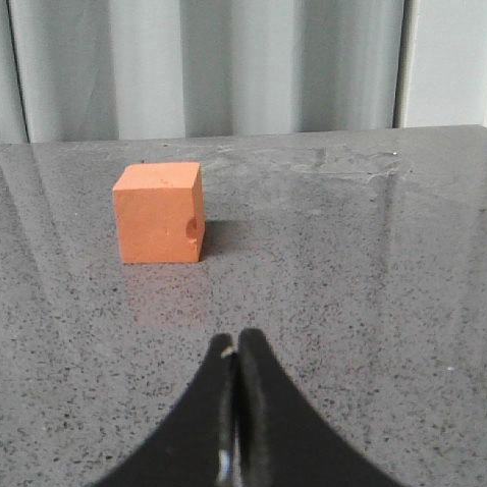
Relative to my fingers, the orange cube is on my left.
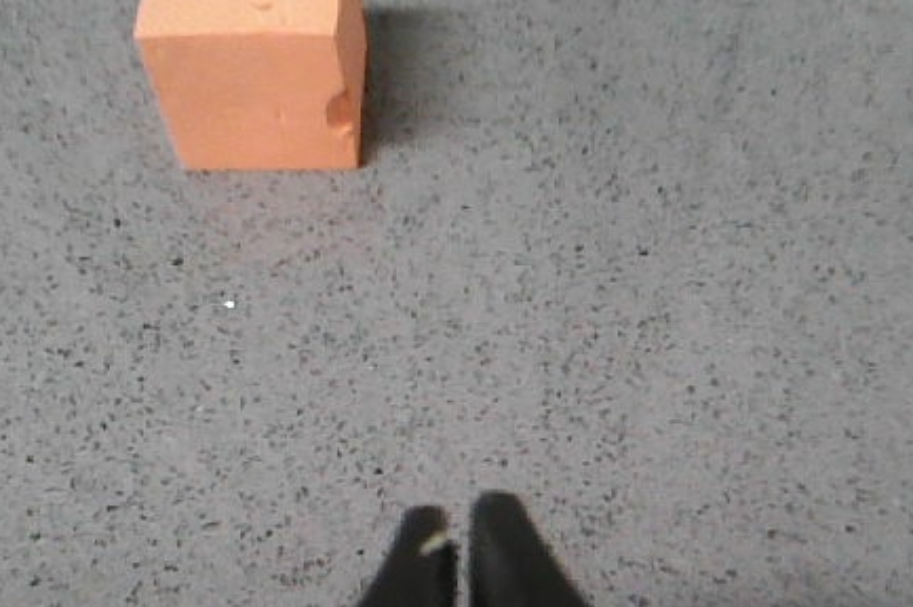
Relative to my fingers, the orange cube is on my left.
